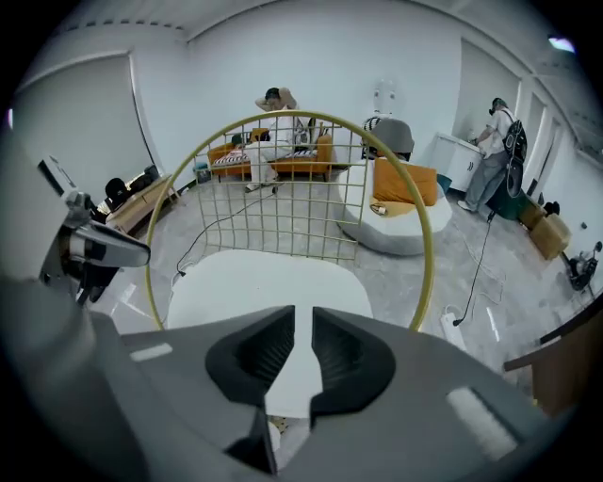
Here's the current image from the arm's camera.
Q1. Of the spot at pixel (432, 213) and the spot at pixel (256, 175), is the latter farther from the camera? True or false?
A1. True.

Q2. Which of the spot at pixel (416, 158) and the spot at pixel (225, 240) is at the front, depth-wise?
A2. spot at pixel (225, 240)

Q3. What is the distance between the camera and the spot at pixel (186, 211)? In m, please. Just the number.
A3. 1.48

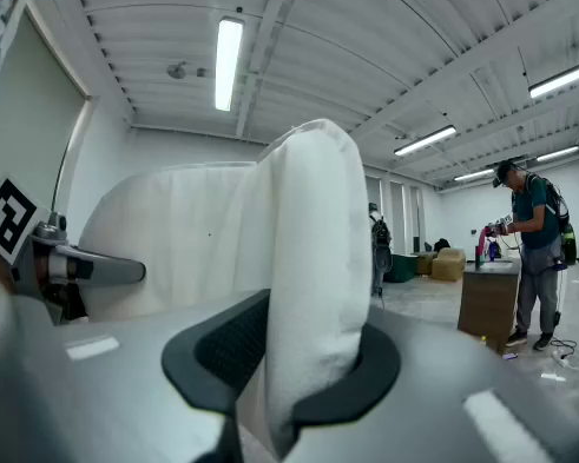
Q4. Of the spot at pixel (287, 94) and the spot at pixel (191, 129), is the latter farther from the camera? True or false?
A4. True.

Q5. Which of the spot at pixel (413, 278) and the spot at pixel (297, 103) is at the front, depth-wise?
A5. spot at pixel (297, 103)

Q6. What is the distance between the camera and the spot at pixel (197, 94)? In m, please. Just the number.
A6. 1.85

